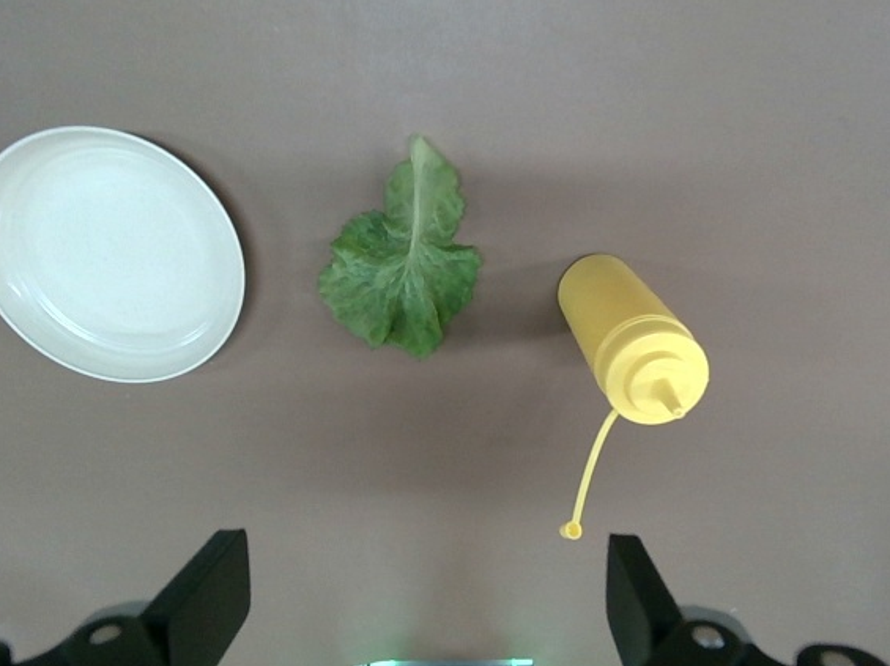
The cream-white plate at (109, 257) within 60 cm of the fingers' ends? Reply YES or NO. YES
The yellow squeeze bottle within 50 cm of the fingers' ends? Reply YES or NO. YES
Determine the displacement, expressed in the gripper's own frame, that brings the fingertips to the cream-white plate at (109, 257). left: 27.2 cm, up: 7.8 cm, forward: 32.3 cm
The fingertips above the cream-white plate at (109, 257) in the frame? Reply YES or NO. NO
